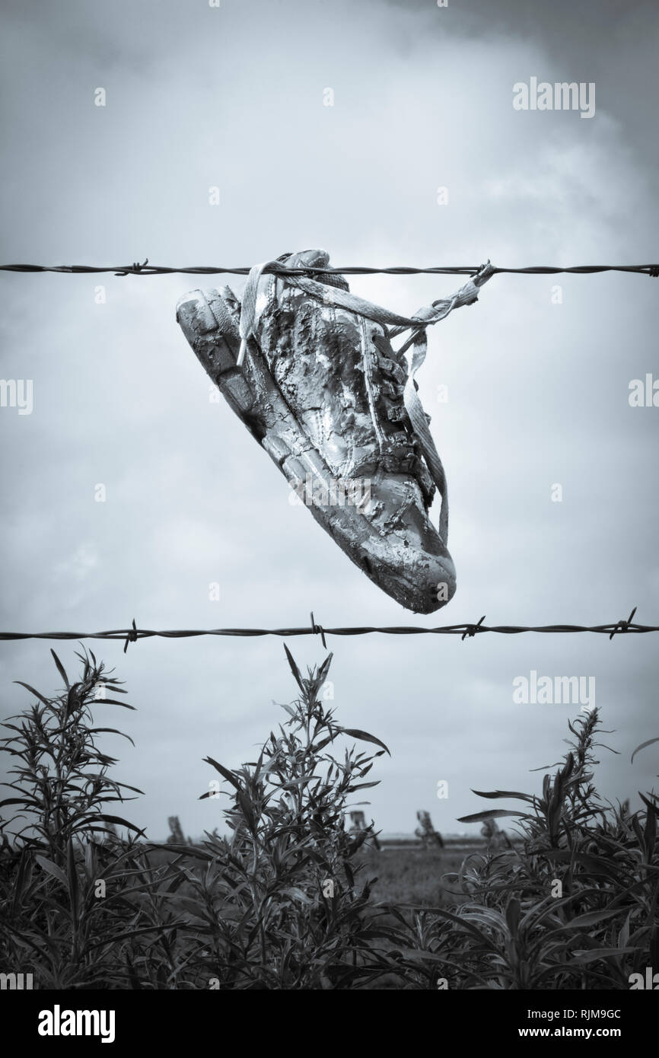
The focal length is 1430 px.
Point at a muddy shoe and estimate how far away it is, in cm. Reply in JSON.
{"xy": [339, 412], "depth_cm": 97.5}
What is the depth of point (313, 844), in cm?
79.1
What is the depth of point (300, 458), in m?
0.98
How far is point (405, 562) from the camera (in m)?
0.92
